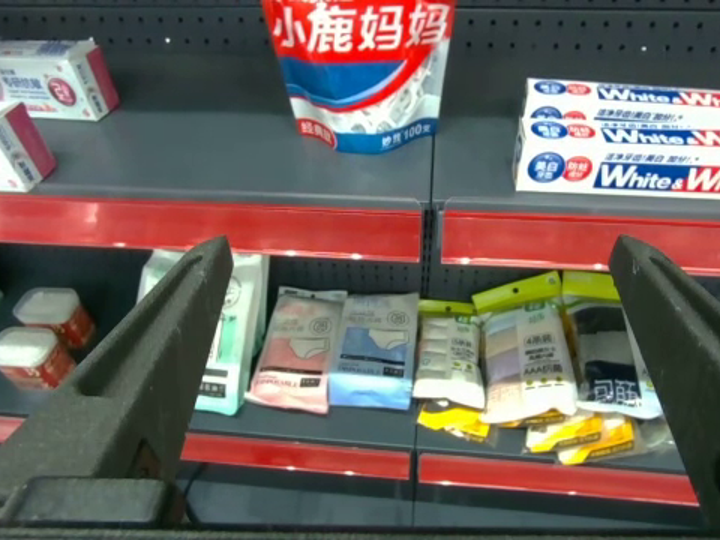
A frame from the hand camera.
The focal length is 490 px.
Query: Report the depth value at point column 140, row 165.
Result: It's 16.5 inches away.
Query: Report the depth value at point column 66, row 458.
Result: It's 2.8 inches away.
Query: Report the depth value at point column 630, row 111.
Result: It's 14.5 inches away.
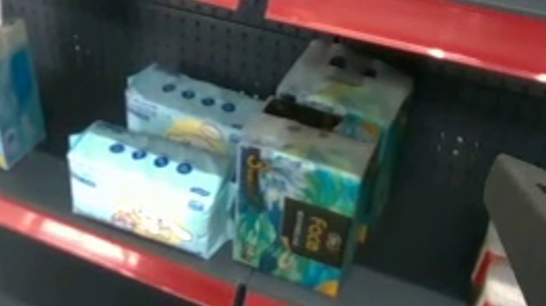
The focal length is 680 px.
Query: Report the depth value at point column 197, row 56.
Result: It's 37.6 inches away.
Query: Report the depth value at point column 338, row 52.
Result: It's 33.4 inches away.
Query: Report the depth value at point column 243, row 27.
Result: It's 35.7 inches away.
